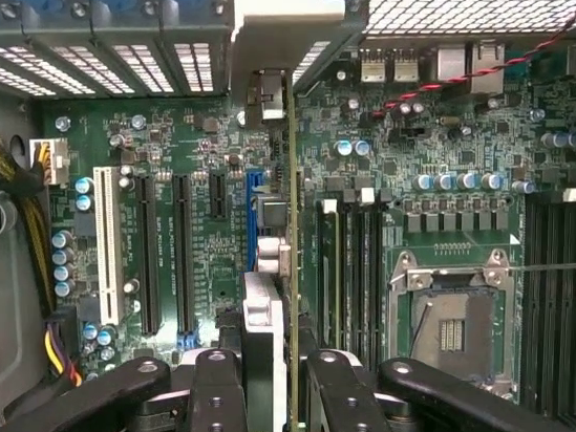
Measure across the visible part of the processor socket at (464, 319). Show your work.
Real span ≈ 7.8 cm
Opposite edges: (386, 319), (513, 319)
Span in pixels = 513 − 386 = 127 px
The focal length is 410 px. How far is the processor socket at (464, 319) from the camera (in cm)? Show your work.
Distance = focal length × real span ÷ span in pixels = 410 × 7.8 ÷ 127 = 25.2 cm
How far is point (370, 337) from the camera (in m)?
0.242
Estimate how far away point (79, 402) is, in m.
0.087
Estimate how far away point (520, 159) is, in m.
0.240
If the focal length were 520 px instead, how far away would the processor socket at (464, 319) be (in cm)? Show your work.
Distance = focal length × real span ÷ span in pixels = 520 × 7.8 ÷ 127 = 31.9 cm
